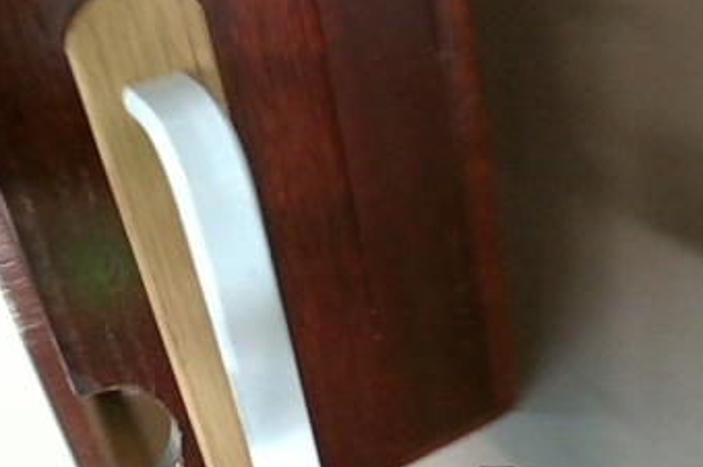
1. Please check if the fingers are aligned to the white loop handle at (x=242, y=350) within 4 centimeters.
yes
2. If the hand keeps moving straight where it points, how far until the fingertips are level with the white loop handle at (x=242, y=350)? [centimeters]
0.6 centimeters
